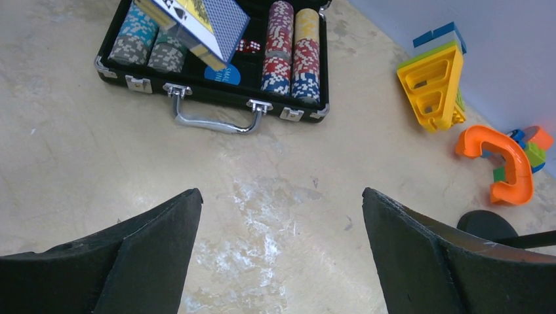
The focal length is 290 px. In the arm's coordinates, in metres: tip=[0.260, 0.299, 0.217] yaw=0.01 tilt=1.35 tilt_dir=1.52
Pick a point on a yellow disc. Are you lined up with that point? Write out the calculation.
Yellow disc: pixel (307, 16)
Spot straight below the gripper: (236, 272)
Offset right in the image ≈ 0.073 m
Offset up in the image ≈ 0.372 m
Image right, in the arm's axes = (cos(yaw), sin(yaw)) = (cos(0.01), sin(0.01)) = (1.000, 0.010)
Image up, in the arm's axes = (-sin(yaw), cos(yaw)) = (-0.010, 1.000)
Move = offset right * image right + offset up * image up = 0.073 * (1.000, 0.010) + 0.372 * (-0.010, 1.000) = (0.069, 0.373) m
Goal = tip + move = (0.260, 0.299) + (0.069, 0.373) = (0.329, 0.672) m
Length of the move = sqrt(0.069^2 + 0.373^2) = 0.379 m
Lined up (within 0.02 m)? 0.379 >= 0.02, so no
